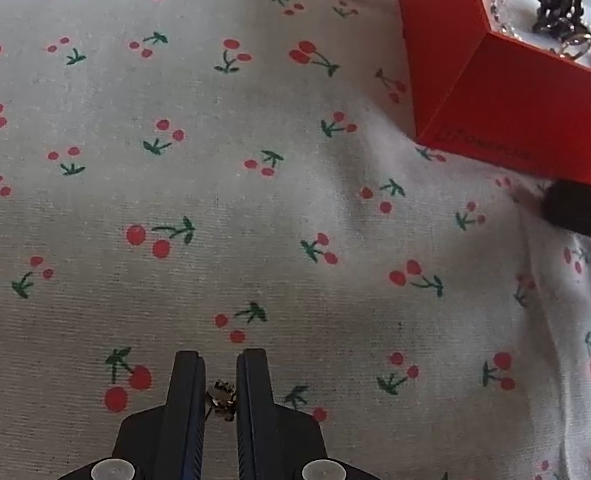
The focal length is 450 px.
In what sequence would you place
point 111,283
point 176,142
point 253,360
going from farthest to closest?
point 176,142 > point 111,283 > point 253,360

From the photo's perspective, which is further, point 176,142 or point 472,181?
point 472,181

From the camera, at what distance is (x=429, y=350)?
159 mm

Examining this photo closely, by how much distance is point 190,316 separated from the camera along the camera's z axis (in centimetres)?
14.6

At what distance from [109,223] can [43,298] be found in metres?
0.030

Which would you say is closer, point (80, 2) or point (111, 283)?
point (111, 283)

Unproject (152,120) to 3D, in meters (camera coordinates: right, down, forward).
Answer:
(-0.047, -0.040, 0.172)

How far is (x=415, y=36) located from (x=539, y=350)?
133 millimetres

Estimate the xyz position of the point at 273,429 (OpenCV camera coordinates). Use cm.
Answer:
(-0.3, 3.3, 9.1)

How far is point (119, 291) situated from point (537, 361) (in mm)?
134

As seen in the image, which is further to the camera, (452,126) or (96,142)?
(452,126)

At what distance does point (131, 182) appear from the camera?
0.159m

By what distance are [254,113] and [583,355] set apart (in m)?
0.145

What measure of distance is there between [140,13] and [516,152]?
15.4 centimetres

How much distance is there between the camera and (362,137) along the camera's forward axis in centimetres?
18.6

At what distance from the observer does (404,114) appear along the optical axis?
0.200m

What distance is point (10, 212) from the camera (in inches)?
5.77

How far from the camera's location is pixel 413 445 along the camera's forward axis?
5.65 inches

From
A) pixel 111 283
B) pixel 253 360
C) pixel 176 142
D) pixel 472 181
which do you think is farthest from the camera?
pixel 472 181

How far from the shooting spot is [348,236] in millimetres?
169

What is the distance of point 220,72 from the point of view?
0.184 m

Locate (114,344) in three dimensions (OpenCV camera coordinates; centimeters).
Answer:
(-4.8, 2.9, 13.8)
